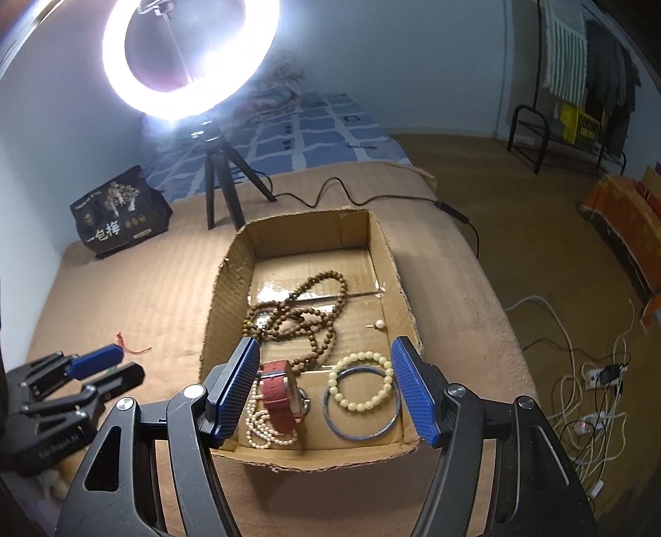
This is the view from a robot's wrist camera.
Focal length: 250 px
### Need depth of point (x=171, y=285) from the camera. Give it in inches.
13.5

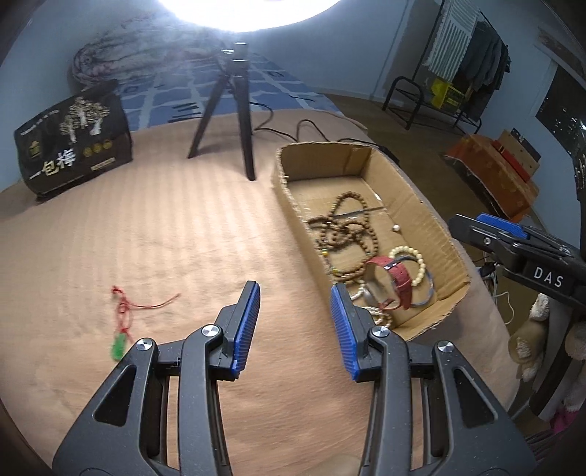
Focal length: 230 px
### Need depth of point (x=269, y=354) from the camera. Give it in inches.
7.4

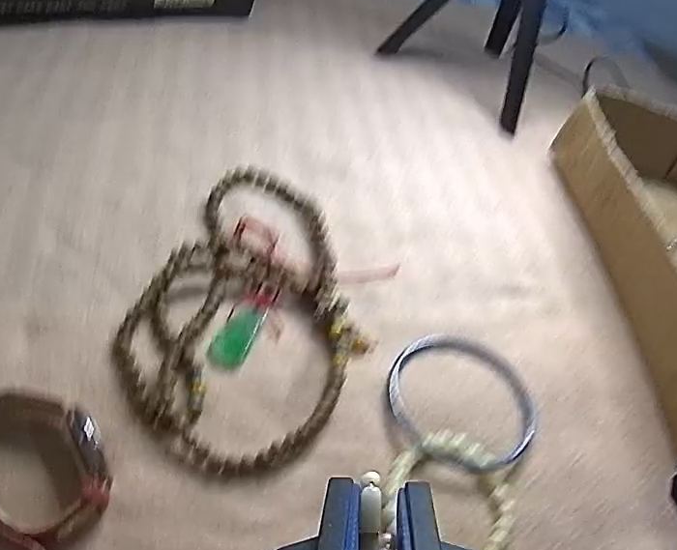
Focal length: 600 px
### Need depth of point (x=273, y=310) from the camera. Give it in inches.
10.7

